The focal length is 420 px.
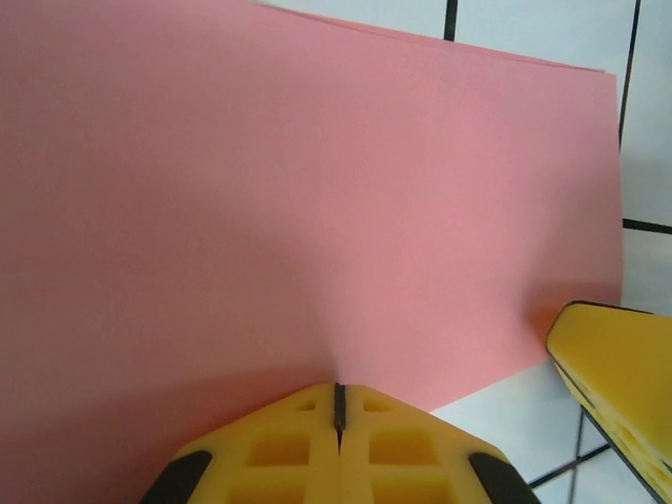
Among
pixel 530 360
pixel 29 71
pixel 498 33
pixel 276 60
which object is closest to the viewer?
pixel 29 71

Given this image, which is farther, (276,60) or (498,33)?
(498,33)

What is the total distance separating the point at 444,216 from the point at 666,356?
0.198 ft

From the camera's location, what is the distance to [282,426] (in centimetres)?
7.2

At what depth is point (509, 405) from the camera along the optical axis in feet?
0.456

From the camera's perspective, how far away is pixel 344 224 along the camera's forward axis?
93 mm

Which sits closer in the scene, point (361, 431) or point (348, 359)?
point (361, 431)

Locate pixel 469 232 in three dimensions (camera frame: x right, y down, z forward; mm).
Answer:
(39, -6, 118)

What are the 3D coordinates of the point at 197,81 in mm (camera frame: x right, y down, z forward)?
(-24, -30, 72)

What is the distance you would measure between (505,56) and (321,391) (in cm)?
10.4

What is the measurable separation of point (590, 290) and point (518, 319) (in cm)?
4.8

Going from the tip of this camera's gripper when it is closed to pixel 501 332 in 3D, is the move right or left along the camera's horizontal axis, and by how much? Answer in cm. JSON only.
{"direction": "right", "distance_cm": 5.2}

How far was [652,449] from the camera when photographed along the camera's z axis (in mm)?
91

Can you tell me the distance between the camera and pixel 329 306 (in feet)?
0.305

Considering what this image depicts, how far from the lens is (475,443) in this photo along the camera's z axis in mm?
66

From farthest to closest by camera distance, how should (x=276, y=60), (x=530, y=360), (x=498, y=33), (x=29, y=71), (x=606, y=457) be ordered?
1. (x=606, y=457)
2. (x=530, y=360)
3. (x=498, y=33)
4. (x=276, y=60)
5. (x=29, y=71)

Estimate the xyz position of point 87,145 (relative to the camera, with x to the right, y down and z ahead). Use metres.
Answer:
(-0.038, -0.017, 0.064)

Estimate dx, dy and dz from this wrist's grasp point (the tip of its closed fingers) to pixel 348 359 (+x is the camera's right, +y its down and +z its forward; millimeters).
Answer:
(2, -9, 4)

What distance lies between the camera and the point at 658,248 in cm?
19.6

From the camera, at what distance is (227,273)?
0.079m

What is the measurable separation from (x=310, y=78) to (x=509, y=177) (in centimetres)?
7.2

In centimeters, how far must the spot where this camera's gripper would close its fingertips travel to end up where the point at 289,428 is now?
2.5

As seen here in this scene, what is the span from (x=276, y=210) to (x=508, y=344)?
0.307 ft

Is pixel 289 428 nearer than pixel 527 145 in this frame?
Yes

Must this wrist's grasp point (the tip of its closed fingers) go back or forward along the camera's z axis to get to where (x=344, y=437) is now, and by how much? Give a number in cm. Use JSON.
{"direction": "back", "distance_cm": 2.6}

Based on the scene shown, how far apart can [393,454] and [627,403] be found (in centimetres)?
6.3

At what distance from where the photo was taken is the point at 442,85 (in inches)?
4.14
